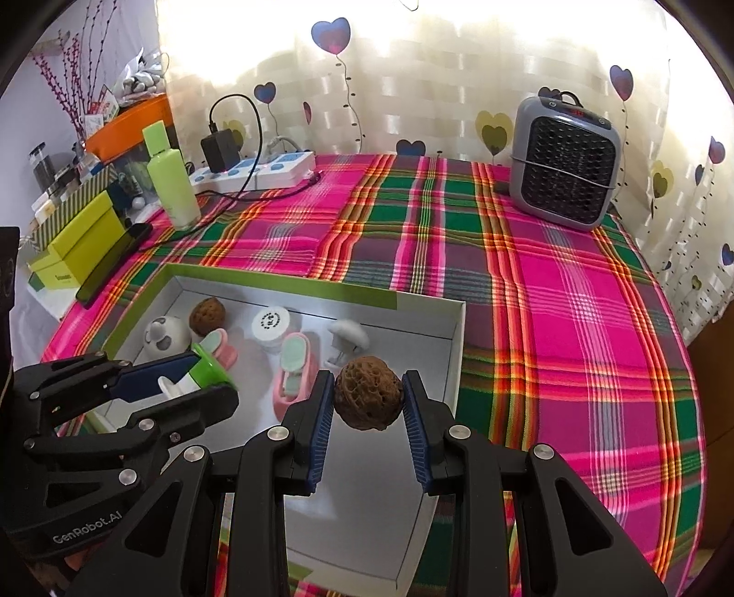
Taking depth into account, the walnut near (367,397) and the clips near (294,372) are 54 mm apart.
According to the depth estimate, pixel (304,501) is 115 mm from the camera.
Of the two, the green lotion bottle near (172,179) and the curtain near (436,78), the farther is the curtain.
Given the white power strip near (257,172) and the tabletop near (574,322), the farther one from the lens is the white power strip.
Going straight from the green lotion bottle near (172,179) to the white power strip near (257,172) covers 119 mm.
